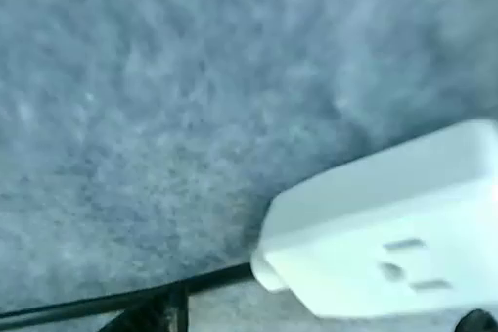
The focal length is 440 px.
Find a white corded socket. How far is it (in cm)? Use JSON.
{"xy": [411, 228], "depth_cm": 7.0}
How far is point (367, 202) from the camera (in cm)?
7.5
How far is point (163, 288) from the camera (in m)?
0.12
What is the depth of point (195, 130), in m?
0.09
